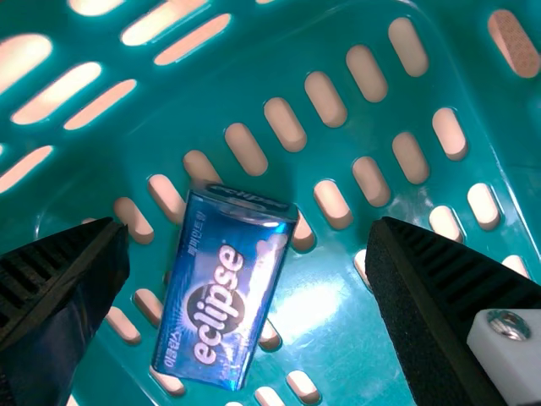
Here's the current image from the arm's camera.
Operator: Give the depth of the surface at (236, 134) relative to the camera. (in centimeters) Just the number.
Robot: 13.0
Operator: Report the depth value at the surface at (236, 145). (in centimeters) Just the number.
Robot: 13.1
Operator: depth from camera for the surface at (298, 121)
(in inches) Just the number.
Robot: 5.1
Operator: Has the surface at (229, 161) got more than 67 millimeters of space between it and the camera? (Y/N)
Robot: Y
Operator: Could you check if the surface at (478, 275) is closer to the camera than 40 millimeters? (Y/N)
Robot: N
